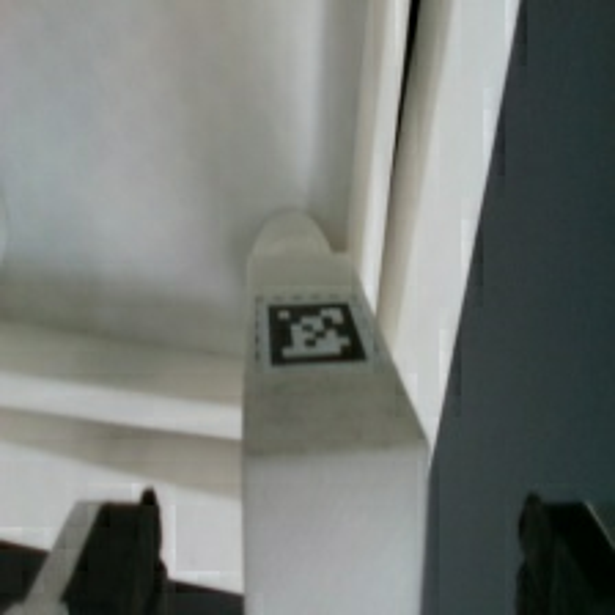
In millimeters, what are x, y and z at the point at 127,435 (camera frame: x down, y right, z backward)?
(24, -61, -143)

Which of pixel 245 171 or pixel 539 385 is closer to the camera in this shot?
pixel 245 171

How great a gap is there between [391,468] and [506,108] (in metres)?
0.127

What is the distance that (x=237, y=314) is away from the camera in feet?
0.533

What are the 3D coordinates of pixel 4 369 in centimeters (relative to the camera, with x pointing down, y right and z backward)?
(1.2, -9.6, -13.6)

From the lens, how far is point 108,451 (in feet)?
0.462

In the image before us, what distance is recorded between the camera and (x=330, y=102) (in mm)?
154

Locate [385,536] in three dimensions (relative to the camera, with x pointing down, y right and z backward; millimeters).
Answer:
(22, 12, -71)

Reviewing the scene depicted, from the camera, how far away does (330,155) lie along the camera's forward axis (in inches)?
6.18

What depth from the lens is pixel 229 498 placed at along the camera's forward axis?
0.146 meters

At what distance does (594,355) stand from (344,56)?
133mm

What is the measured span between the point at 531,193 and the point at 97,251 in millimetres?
164

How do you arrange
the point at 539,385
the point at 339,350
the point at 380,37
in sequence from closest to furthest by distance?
the point at 339,350
the point at 380,37
the point at 539,385

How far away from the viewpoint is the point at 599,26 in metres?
0.165

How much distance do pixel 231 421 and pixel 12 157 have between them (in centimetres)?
8.9

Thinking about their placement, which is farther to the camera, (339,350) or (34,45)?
(34,45)

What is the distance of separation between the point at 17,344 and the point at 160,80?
6.9cm

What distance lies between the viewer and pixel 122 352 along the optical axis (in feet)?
0.503

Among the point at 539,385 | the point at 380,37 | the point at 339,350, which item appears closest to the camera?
the point at 339,350

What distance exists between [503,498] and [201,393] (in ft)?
0.448

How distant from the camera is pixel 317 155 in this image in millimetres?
156

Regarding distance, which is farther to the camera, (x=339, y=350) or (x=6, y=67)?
(x=6, y=67)

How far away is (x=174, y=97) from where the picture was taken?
0.487ft
